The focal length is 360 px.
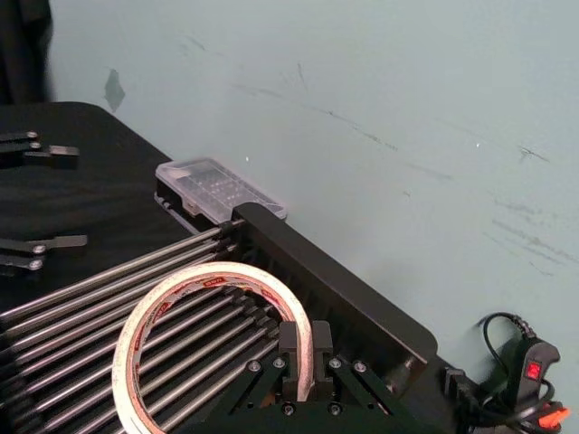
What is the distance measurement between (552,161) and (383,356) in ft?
0.63

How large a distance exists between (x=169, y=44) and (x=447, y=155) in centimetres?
42.0

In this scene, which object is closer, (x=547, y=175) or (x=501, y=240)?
(x=547, y=175)

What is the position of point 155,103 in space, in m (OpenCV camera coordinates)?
(-0.222, -0.193, 0.575)

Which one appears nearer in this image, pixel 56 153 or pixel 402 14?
pixel 56 153

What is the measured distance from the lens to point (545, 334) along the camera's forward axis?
0.29 metres

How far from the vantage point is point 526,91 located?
0.838 ft

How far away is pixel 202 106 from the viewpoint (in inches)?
19.72

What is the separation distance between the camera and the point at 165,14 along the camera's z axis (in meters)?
0.50

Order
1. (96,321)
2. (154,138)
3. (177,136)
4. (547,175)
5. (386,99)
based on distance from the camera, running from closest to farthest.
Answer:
(547,175), (96,321), (386,99), (177,136), (154,138)

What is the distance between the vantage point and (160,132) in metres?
0.59

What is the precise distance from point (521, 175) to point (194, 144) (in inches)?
16.78

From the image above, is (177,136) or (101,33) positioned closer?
(177,136)

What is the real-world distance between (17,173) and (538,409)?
2.027 ft

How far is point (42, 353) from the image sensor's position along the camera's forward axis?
0.842 feet

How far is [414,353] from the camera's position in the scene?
253 mm

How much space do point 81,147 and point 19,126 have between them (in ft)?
0.38

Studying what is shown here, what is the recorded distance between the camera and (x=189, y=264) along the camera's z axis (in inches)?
13.09

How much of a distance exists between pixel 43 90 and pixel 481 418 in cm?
108.8

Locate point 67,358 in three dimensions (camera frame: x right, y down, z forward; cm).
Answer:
(-17.3, 10.5, 27.1)

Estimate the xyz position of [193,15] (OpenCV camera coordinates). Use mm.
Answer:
(-129, -270, 461)

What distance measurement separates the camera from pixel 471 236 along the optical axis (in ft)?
1.02

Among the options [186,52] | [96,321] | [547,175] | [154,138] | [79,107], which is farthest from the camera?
[79,107]
